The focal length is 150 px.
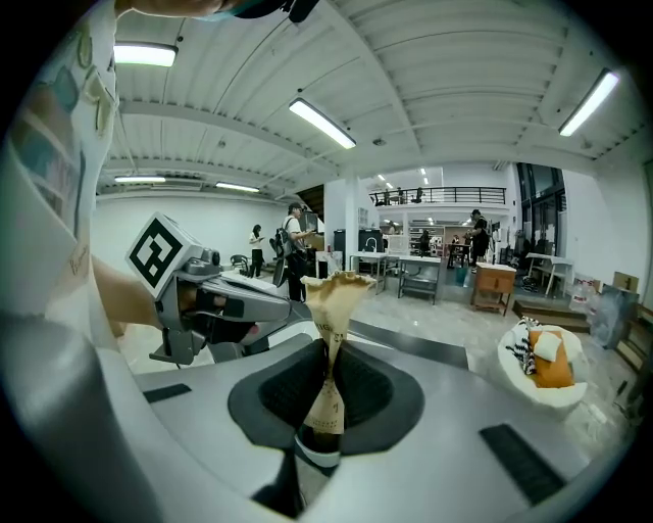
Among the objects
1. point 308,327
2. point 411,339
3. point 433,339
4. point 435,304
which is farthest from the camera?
point 435,304

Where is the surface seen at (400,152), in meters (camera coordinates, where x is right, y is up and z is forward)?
(1.499, 2.353, 2.665)

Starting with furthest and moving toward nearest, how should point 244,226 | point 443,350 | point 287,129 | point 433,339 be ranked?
point 244,226, point 287,129, point 433,339, point 443,350

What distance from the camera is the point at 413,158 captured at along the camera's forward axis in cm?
254.5

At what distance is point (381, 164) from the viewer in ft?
9.899

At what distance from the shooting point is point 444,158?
88.70 inches

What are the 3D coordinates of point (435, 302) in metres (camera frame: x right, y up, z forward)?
(1.991, -0.706, 2.540)

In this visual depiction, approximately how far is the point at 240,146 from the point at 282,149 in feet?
2.964

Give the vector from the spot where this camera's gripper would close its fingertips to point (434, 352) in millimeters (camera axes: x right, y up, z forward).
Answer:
(350, -233, 303)

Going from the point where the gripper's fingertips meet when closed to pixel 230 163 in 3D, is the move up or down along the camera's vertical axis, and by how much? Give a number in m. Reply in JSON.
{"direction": "up", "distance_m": 2.482}

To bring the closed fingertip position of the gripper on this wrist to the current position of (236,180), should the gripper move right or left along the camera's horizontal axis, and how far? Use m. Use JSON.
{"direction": "left", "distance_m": 2.704}

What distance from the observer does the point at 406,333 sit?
5.791 feet

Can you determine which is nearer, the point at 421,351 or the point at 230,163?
the point at 421,351

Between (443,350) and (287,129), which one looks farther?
(287,129)

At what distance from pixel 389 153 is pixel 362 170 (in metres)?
0.716

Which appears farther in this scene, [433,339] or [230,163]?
[230,163]

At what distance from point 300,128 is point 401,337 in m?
3.086

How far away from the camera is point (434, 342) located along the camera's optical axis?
45.8 cm

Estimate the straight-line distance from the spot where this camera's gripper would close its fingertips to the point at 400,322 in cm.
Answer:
231.4

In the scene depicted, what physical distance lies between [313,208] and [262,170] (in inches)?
83.04

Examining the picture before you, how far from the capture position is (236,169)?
3.264 meters

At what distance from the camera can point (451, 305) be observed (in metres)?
2.337

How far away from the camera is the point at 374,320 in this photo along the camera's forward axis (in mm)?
2159

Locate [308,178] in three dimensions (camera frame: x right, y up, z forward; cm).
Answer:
(-57.7, 248.9, 409.0)

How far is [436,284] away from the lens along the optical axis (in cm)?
251.1

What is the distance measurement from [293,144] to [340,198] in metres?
2.096

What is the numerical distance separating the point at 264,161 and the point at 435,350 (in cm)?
425.7
